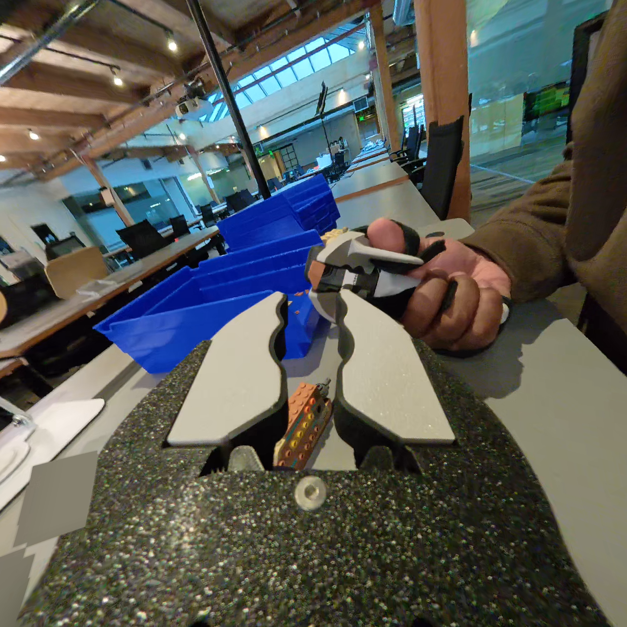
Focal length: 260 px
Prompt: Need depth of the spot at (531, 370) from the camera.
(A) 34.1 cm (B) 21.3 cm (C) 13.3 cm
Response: B

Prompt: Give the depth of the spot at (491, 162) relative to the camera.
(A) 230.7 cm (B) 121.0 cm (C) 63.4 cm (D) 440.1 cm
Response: D

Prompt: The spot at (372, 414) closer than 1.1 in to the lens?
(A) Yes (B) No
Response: B

